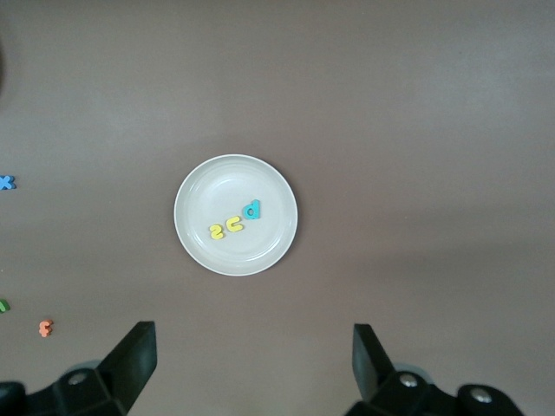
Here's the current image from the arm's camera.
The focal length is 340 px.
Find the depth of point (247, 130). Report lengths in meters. 0.539 m
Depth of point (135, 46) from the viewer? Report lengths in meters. 0.524 m
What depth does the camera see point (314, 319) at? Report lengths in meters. 0.589 m
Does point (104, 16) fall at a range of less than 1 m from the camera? yes
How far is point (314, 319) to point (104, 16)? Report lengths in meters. 0.602 m
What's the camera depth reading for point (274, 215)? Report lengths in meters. 0.554 m
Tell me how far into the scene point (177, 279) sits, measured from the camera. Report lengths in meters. 0.587 m
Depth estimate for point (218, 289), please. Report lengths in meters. 0.587 m
